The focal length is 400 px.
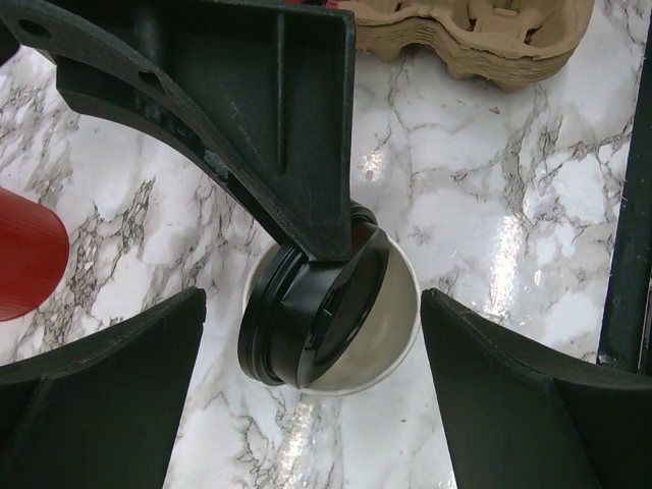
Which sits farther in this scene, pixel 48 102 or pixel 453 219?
pixel 48 102

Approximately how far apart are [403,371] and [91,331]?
0.250 meters

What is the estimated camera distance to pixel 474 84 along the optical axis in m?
0.347

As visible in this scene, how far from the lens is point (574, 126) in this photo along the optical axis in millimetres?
328

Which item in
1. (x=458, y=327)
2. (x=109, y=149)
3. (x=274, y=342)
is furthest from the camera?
(x=109, y=149)

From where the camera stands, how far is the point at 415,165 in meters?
0.332

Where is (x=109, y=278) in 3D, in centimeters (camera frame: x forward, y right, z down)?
(33.0, -18.3, 2.4)

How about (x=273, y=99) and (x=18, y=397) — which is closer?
(x=18, y=397)

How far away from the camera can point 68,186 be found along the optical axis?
0.358 metres

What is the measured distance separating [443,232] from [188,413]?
238 millimetres

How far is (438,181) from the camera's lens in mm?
326

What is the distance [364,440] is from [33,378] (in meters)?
0.251

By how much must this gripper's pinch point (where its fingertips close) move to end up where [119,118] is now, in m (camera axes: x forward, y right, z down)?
(0.009, -0.077, -0.071)

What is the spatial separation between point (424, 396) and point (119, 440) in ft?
0.767

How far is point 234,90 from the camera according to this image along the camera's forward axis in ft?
0.432

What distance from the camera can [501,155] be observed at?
0.327m

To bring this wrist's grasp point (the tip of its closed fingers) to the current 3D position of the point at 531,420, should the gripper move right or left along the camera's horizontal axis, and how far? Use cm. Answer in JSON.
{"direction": "right", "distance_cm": 4.3}

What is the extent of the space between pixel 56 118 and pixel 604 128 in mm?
493

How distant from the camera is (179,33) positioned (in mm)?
126

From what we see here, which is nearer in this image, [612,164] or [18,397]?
[18,397]

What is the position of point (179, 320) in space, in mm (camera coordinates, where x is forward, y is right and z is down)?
(126, -47, 22)

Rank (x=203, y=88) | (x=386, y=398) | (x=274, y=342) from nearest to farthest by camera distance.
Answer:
(x=203, y=88), (x=274, y=342), (x=386, y=398)

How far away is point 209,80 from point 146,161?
26.1cm

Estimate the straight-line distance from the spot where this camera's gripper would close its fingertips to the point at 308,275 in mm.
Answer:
10

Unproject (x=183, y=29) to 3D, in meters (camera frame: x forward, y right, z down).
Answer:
(0.126, -0.046, -0.070)

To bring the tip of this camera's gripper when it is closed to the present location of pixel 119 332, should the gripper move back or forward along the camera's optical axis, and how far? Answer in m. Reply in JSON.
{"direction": "back", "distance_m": 0.049}

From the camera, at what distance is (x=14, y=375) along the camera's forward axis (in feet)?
0.235
